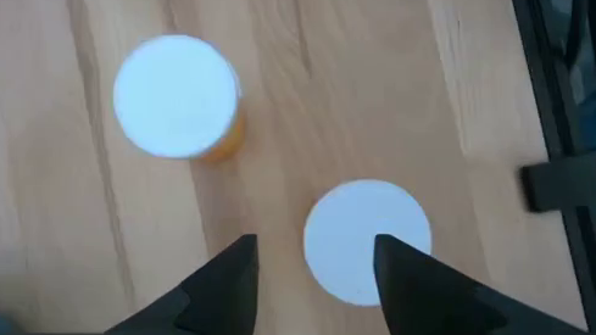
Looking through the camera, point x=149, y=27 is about 8 in away.
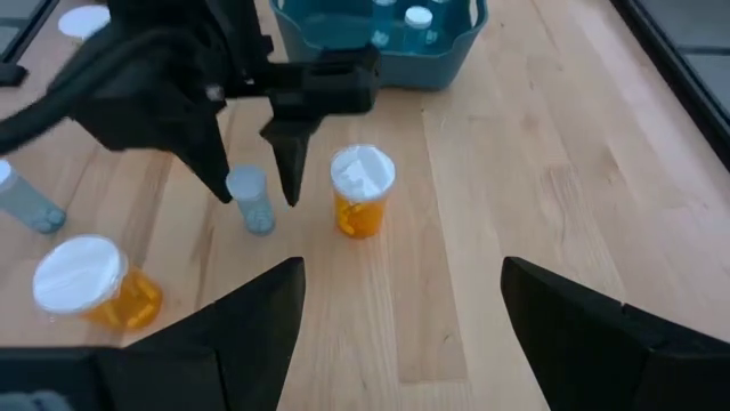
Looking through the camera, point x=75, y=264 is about 8 in away.
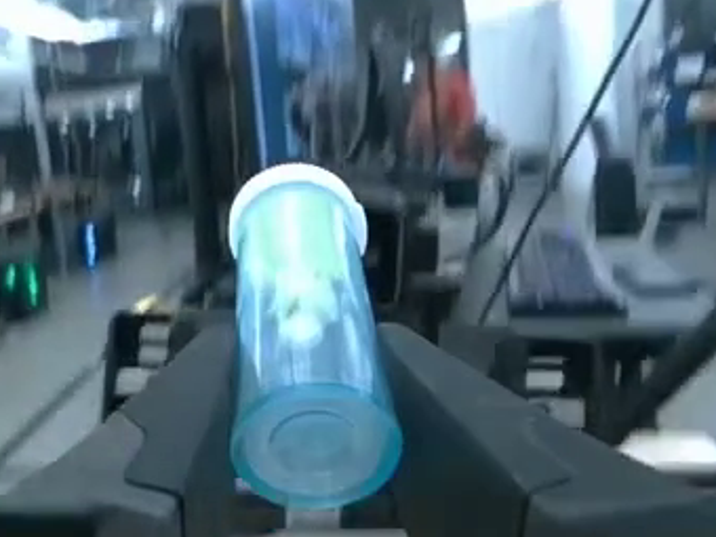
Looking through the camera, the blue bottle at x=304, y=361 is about 3 in away.
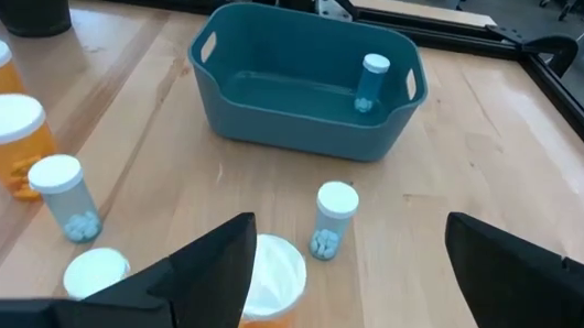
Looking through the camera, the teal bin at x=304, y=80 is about 16 in away.
